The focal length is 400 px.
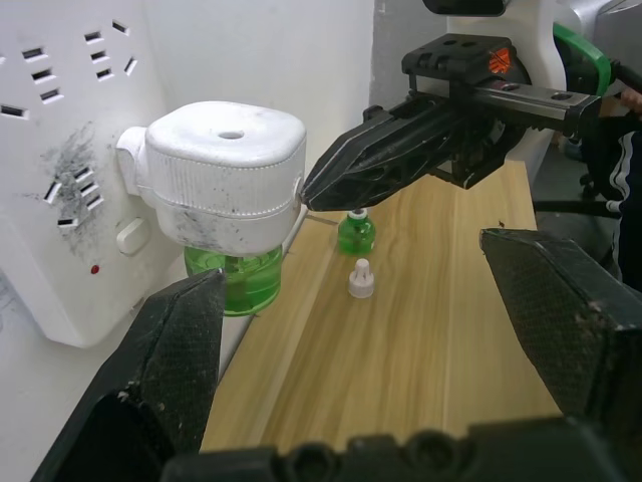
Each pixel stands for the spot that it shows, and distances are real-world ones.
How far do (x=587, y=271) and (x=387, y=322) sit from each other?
1.222 feet

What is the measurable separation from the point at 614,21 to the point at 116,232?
0.276 metres

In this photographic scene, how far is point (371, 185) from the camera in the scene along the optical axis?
14.9 centimetres

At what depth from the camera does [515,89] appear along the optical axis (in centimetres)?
15.2

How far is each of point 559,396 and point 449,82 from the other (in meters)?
0.125

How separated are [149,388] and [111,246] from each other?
0.128m

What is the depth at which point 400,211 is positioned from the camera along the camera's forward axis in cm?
58.6

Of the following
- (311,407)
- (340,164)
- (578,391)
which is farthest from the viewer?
(311,407)

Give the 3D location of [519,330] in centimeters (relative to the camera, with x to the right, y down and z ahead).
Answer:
(4.4, 2.0, 8.7)

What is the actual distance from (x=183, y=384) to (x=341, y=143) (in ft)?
0.342

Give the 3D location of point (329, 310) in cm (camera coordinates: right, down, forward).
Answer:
(0.8, 7.9, 44.1)

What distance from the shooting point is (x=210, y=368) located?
0.283 feet

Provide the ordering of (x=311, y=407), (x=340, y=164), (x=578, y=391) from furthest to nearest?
(x=311, y=407) > (x=340, y=164) > (x=578, y=391)

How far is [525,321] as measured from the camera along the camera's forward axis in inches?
3.29

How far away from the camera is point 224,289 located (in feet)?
0.346

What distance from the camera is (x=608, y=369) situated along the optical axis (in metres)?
0.062

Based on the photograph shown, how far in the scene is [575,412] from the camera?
0.068 meters

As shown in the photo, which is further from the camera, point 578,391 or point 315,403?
point 315,403

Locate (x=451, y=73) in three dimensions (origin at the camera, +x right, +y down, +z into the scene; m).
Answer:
(0.051, -0.066, 0.155)

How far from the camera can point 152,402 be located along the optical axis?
63mm

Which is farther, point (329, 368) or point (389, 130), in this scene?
point (329, 368)
